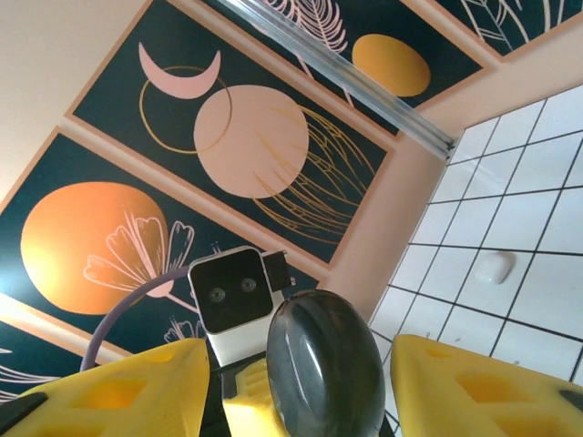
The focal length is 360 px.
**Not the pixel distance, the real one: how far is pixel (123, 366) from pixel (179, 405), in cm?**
1.4

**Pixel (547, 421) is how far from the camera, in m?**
0.056

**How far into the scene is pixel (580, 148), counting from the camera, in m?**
0.504

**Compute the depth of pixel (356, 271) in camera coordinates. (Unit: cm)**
82.9

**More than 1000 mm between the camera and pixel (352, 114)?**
Nope

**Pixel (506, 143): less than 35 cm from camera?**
Nope

